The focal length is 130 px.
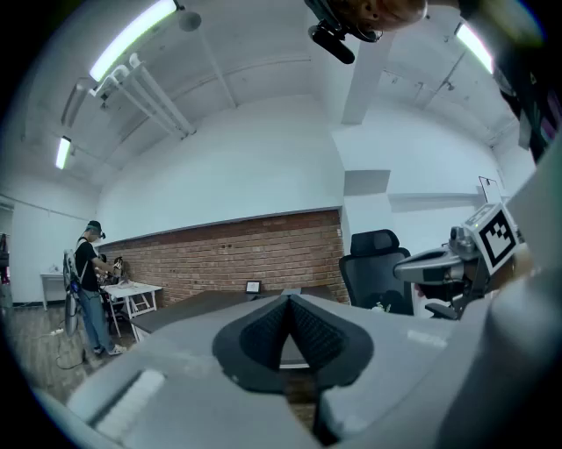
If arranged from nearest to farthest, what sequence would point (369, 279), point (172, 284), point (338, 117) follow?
point (369, 279), point (338, 117), point (172, 284)

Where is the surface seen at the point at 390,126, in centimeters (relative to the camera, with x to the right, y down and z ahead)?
(106.3, -100.8, 90.3)

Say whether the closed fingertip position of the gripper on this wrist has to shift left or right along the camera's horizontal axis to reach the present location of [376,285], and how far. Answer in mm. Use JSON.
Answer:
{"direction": "right", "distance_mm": 603}

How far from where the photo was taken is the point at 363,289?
29.58 inches

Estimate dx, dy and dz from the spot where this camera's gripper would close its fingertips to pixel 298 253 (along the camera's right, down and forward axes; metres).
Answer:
(0.120, 0.174, 1.037)

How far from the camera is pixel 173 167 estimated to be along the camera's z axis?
132.9cm

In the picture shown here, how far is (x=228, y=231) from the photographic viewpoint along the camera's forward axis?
1.246 m

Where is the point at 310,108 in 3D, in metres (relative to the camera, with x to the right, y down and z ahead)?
(0.321, -1.433, 1.246)

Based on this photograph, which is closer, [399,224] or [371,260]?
[371,260]

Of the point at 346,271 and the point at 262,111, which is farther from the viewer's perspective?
the point at 262,111

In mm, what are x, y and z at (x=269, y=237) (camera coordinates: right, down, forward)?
(-132, 90, 1196)

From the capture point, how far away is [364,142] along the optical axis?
0.866 m

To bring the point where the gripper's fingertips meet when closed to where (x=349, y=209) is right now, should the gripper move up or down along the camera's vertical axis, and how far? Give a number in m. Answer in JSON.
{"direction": "up", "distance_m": 0.197}

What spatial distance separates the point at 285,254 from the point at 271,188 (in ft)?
1.979

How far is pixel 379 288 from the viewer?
2.322ft

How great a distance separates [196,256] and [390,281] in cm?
172.2

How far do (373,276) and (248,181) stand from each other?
49.39 inches

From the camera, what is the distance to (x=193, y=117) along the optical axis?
55.70 inches

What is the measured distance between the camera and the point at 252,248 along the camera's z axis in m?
1.195

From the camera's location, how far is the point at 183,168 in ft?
4.249

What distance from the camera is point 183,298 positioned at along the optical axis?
3.862 ft

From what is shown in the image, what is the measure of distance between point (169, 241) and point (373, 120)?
2.591 metres

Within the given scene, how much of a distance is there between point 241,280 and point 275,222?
24.74 inches

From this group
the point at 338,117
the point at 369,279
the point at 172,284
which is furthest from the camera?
the point at 172,284

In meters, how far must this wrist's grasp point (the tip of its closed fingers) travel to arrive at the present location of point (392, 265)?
0.967

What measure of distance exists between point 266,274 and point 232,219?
57.7 cm
